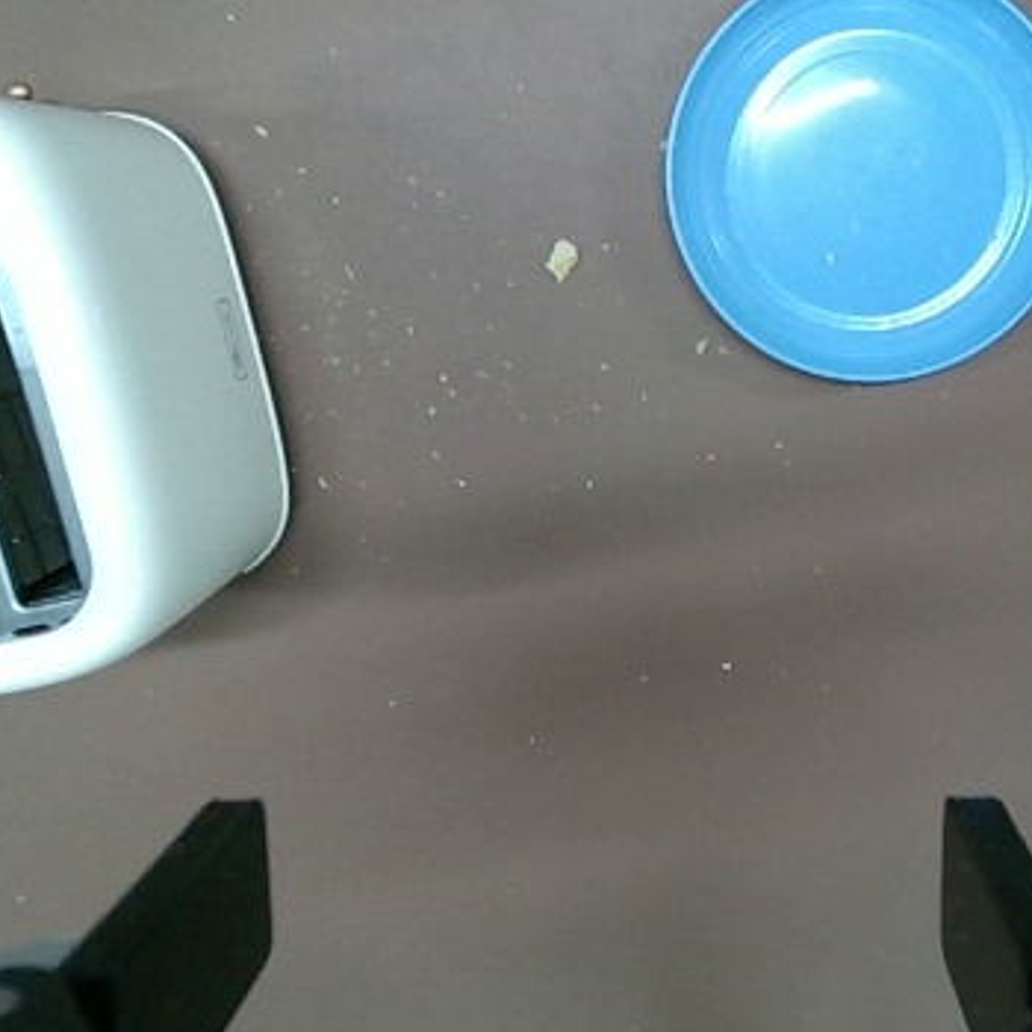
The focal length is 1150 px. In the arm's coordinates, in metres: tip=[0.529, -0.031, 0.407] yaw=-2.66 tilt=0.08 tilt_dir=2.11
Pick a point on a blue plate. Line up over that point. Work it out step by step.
Blue plate: pixel (880, 143)
Where the gripper would land: (657, 372)
Offset right in the picture ≈ 0.109 m
Offset up in the picture ≈ 0.111 m
Picture right, in the arm's axes = (cos(yaw), sin(yaw)) = (cos(-2.66), sin(-2.66)) = (-0.886, -0.463)
Picture up, in the arm's axes = (-sin(yaw), cos(yaw)) = (0.463, -0.886)
Move = offset right × picture right + offset up × picture up = 0.109 × (-0.886, -0.463) + 0.111 × (0.463, -0.886) = (-0.045, -0.149) m
New position = tip + move = (0.529, -0.031) + (-0.045, -0.149) = (0.484, -0.180) m
Length of the move = √((-0.045)² + (-0.149)²) = 0.156 m
Already lined up (within 0.02 m)? 0.156 ≥ 0.02, so no
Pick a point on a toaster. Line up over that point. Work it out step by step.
Toaster: pixel (33, 246)
Where the gripper would land: (657, 372)
Offset right in the picture ≈ -0.217 m
Offset up in the picture ≈ 0.075 m
Picture right, in the arm's axes = (cos(yaw), sin(yaw)) = (cos(-2.66), sin(-2.66)) = (-0.886, -0.463)
Picture up, in the arm's axes = (-sin(yaw), cos(yaw)) = (0.463, -0.886)
Move = offset right × picture right + offset up × picture up = -0.217 × (-0.886, -0.463) + 0.075 × (0.463, -0.886) = (0.227, 0.034) m
New position = tip + move = (0.529, -0.031) + (0.227, 0.034) = (0.756, 0.003) m
Length of the move = √(0.227² + 0.034²) = 0.230 m
Already lined up (within 0.02 m)? 0.230 ≥ 0.02, so no
